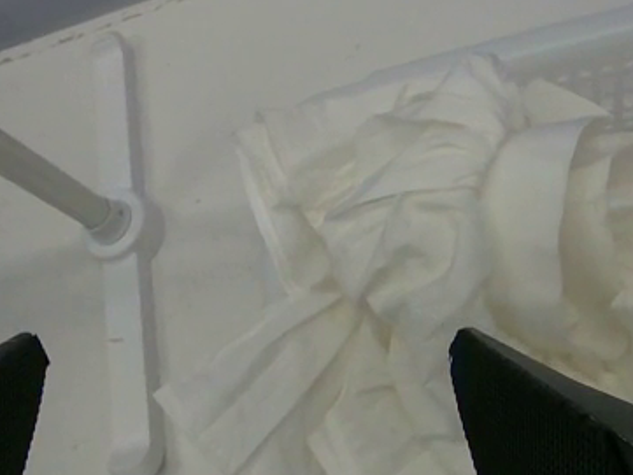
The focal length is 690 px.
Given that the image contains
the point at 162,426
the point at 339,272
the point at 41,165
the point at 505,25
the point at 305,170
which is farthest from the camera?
the point at 505,25

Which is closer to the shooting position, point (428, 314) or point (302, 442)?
point (428, 314)

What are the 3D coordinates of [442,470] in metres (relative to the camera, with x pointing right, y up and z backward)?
(0.052, -0.097, -0.291)

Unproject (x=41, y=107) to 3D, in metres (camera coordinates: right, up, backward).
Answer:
(-0.250, 0.118, -0.608)

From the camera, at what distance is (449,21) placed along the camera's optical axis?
49.9 cm

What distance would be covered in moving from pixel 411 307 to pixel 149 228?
265mm

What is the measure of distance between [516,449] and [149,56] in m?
0.536

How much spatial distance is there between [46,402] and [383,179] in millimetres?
329

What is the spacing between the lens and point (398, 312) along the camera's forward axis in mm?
292

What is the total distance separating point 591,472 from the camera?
0.092 metres

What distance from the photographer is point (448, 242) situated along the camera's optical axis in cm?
27.8

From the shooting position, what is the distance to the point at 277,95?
0.525 metres

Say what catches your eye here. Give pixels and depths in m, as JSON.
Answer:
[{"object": "fabric", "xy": [453, 274], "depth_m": 0.276}]

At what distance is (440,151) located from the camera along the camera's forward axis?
0.293 meters

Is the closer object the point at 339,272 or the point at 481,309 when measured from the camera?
the point at 481,309

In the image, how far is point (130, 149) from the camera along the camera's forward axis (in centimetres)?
53.1

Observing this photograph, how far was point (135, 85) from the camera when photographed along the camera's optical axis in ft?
1.881

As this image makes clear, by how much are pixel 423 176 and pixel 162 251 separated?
0.888 ft
